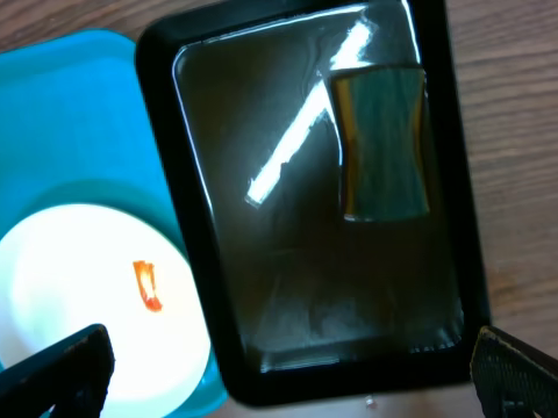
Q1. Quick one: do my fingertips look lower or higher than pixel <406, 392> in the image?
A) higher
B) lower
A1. A)

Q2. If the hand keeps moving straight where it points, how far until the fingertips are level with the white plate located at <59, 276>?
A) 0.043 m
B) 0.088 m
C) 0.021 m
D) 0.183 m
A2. D)

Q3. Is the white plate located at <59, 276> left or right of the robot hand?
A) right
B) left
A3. B)

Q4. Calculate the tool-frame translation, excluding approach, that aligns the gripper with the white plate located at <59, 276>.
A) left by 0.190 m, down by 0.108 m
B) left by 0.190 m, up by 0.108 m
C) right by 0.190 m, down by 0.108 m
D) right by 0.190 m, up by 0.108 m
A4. A)

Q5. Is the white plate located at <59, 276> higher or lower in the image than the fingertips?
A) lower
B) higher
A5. B)

